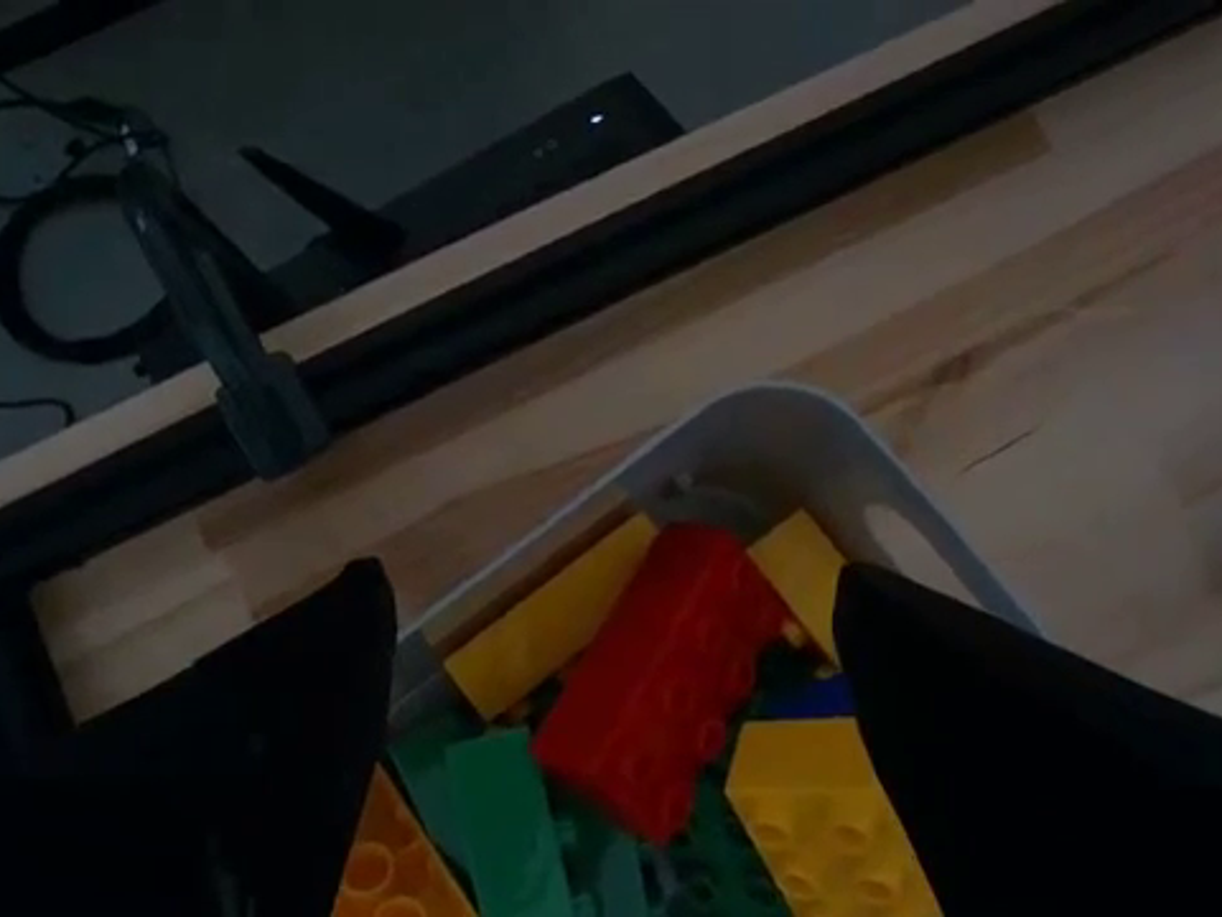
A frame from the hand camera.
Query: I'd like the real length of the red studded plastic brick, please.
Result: Maybe 6.4 cm.
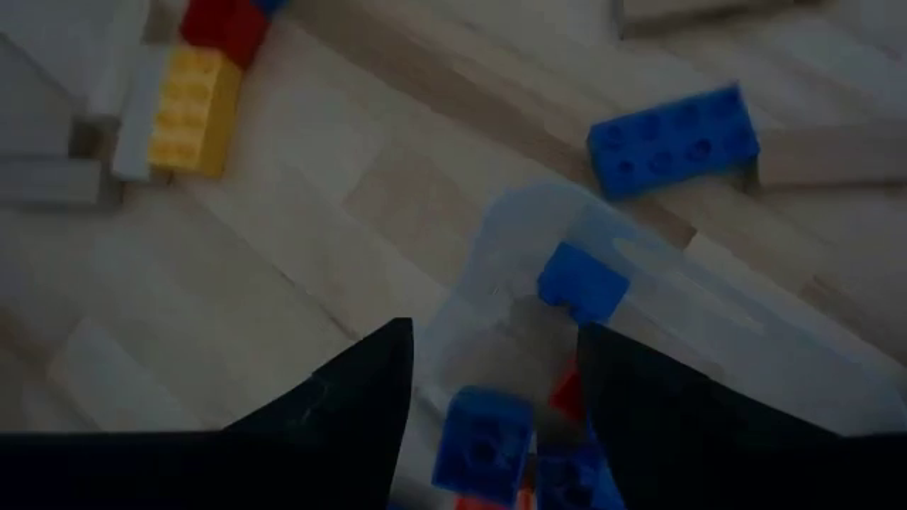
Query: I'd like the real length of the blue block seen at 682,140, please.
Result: Maybe 6.6 cm.
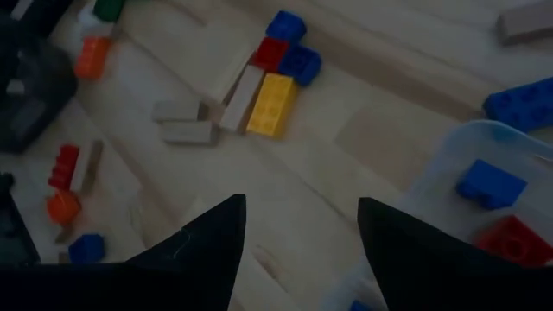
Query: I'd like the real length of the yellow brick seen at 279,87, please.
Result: Maybe 6.4 cm.
